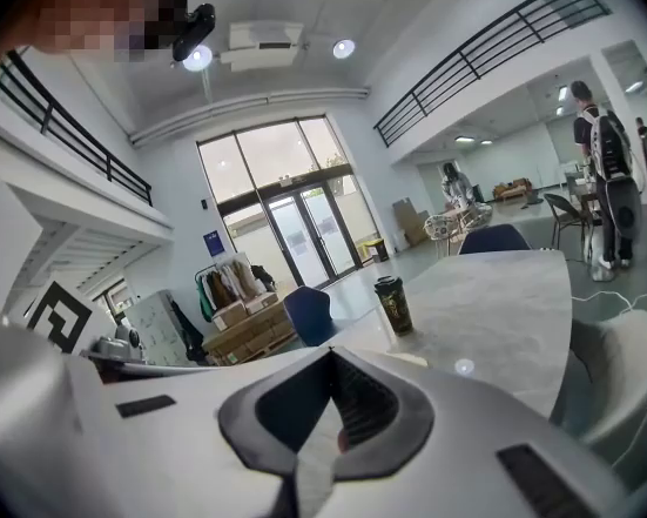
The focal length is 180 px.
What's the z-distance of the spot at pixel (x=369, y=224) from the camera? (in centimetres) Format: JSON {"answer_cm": 454.4}
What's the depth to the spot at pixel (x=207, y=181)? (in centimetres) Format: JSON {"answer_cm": 322.0}
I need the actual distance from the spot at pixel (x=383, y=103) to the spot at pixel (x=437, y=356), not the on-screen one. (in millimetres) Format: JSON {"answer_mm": 5619}
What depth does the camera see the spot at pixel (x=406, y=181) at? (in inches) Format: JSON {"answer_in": 177.7}
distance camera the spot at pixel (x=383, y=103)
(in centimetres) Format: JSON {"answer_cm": 368.1}
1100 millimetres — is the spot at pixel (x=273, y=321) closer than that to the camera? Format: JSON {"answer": false}
